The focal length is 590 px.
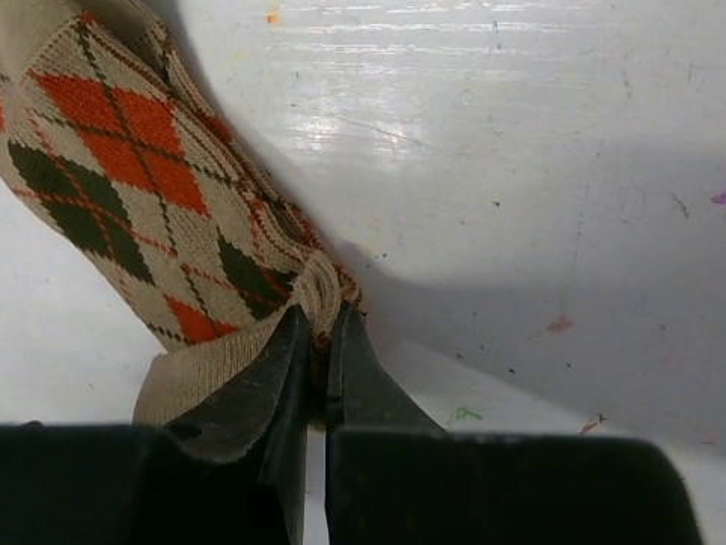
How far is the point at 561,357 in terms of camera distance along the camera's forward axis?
0.135m

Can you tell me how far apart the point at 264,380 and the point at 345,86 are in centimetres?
6.7

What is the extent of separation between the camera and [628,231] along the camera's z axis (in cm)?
11.4

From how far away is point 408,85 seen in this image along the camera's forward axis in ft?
0.396

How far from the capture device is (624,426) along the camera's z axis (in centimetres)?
13.5

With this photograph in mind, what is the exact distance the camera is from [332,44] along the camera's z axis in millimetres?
124

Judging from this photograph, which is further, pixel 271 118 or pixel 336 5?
pixel 271 118

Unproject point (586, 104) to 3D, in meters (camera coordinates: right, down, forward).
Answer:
(0.040, -0.031, 0.107)

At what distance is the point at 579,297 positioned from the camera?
4.95 inches

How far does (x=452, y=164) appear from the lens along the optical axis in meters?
0.125

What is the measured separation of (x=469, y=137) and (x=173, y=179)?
0.262ft

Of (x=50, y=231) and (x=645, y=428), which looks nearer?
(x=645, y=428)

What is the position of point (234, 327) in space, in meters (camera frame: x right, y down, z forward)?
(-0.038, 0.016, 0.173)

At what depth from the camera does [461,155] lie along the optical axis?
123 mm

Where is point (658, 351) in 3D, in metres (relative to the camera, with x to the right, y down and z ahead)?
(0.060, 0.016, 0.123)

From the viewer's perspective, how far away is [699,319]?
0.116m

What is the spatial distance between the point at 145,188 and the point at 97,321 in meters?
0.084

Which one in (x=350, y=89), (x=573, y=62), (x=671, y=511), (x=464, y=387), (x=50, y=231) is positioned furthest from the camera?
(x=50, y=231)

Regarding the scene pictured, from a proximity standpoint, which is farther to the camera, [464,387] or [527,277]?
[464,387]

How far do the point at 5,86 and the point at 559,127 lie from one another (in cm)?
15.7

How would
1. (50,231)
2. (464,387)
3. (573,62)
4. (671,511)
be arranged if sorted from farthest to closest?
1. (50,231)
2. (464,387)
3. (573,62)
4. (671,511)
